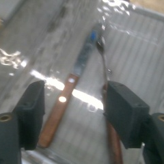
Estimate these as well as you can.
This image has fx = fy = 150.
Any idea how far the spot at pixel (124,92) is from the wooden-handled knife at (67,92)?
(A) 66 mm (B) 120 mm
B
how far is the spot at pixel (59,89) from the spot at pixel (100,142) in real life
(A) 187 mm (B) 86 mm (C) 39 mm
B
Estimate the distance that separates the spot at pixel (140,83) and the spot at pixel (158,53).
(A) 107 mm (B) 56 mm
B
If you stretched a string from the spot at pixel (156,80) straight to the spot at pixel (42,153), how long would it be?
(A) 810 mm (B) 1722 mm (C) 381 mm (D) 179 mm
D
